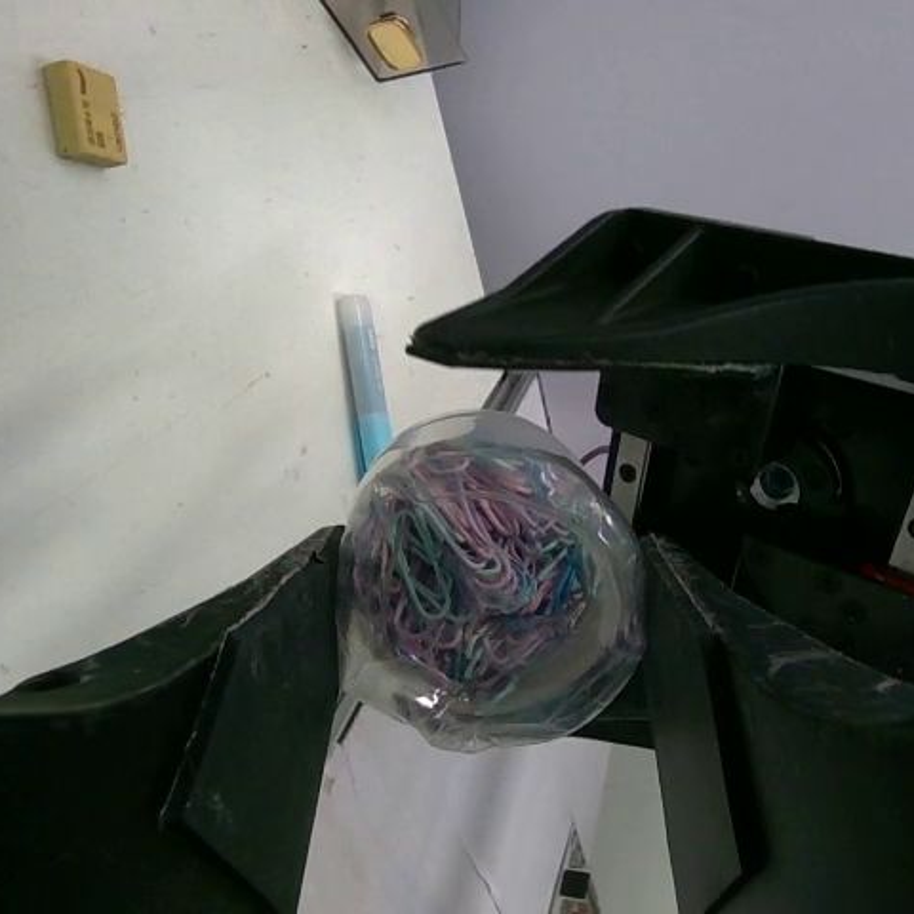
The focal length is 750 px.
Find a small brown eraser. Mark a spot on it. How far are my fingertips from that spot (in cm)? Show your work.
Where the fingertips would meet: pixel (495, 548), depth ≈ 14.9 cm
Small brown eraser: pixel (82, 94), depth ≈ 27.0 cm
Ahead = object depth - fingertip depth = 27.0 - 14.9 = 12.1 cm
Right of the fingertips ≈ -15.6 cm
Down from the fingertips ≈ -15.2 cm
Total distance = sqrt(ahead^2 + right^2 + down^2) = sqrt(12.1^2 + (-15.6)^2 + (-15.2)^2) = 24.9 cm
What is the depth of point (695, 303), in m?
0.17
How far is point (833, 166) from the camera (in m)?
0.64
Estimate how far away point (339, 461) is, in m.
0.45
